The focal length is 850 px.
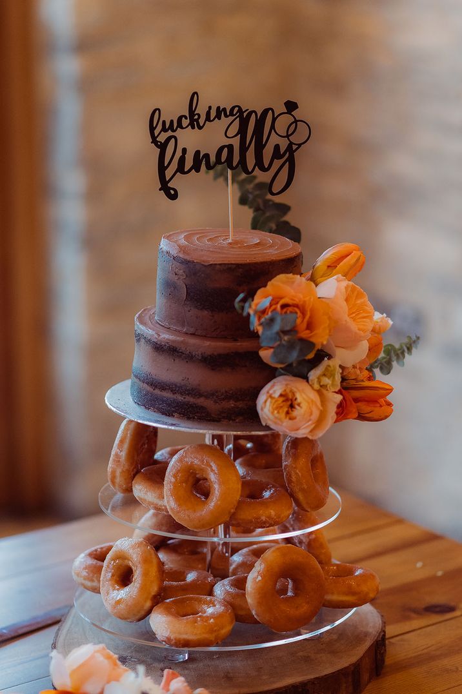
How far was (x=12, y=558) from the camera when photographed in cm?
152

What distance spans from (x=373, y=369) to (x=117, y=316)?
3.93ft

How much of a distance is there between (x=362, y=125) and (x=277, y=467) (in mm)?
1227

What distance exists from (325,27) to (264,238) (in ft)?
4.23

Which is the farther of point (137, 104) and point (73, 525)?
point (137, 104)

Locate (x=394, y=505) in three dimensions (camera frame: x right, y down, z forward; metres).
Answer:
(0.43, 0.42, 2.26)

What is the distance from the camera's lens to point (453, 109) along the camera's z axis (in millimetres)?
1946

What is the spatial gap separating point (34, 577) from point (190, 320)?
62 cm

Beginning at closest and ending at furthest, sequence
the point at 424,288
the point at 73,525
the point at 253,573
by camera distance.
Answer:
the point at 253,573 < the point at 73,525 < the point at 424,288

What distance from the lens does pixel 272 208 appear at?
1356 mm

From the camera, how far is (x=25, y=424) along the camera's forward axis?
2.43 metres

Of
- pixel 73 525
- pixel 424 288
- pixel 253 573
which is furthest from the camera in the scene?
pixel 424 288

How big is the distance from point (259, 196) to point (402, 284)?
87 cm

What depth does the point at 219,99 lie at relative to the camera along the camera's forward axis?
7.70 ft

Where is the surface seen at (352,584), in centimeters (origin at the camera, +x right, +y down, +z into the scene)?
(17, 34, 120)

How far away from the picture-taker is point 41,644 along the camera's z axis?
1259mm

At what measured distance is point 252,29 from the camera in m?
2.34

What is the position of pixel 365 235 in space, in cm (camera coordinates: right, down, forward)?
(35, -29, 223)

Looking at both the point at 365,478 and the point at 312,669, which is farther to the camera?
the point at 365,478

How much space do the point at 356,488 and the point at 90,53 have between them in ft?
4.42

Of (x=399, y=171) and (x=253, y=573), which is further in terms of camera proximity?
(x=399, y=171)

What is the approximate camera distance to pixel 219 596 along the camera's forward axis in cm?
116

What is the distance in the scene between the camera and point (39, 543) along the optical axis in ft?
5.20
